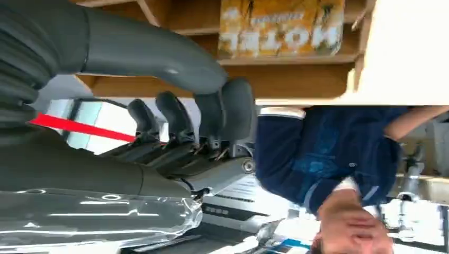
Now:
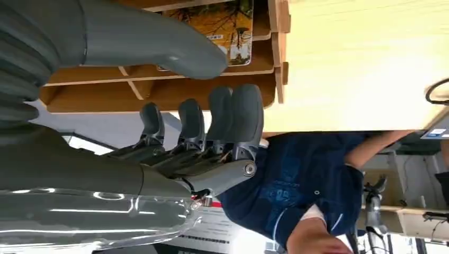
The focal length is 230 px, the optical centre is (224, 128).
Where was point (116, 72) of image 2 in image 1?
hidden
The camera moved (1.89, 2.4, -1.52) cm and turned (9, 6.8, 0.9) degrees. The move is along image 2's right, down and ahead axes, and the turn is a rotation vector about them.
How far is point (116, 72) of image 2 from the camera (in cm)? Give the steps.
Match in image 1: hidden, so can't triangulate
Depth by eye ≈ 19.2 cm
